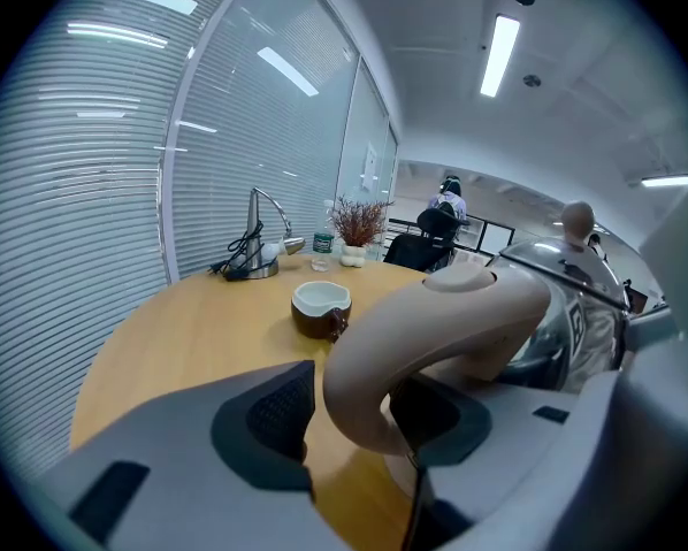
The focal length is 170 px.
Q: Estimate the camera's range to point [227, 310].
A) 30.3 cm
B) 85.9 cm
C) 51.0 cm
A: A)
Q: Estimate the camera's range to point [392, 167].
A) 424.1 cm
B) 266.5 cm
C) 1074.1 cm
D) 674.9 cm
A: B)
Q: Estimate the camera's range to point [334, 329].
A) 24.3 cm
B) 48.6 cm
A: A)
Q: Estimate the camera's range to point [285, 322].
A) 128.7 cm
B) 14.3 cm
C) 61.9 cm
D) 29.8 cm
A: D)
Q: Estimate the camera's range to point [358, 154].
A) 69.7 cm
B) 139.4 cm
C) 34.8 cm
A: B)
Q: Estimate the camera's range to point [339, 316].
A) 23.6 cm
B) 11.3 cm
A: A)
